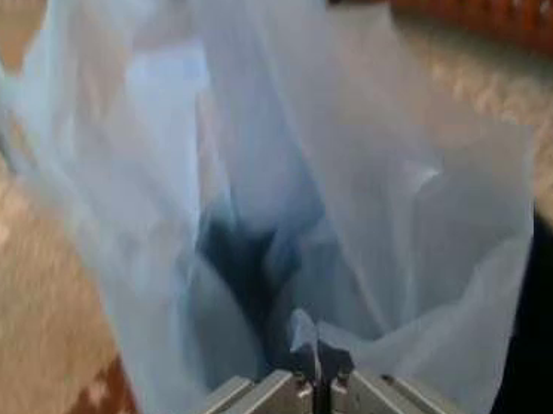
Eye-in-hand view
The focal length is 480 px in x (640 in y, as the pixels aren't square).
the point at <525, 23> depth estimate: 0.715 metres
viewer distance to the point at <11, 218>: 0.680 metres
estimated depth of the point at <54, 241>: 0.654 metres
the point at <5, 23> distance to camera: 1.027 metres
the point at <28, 309> z distance from camera: 0.586 metres
the point at <24, 309> depth (from camera): 0.586 metres
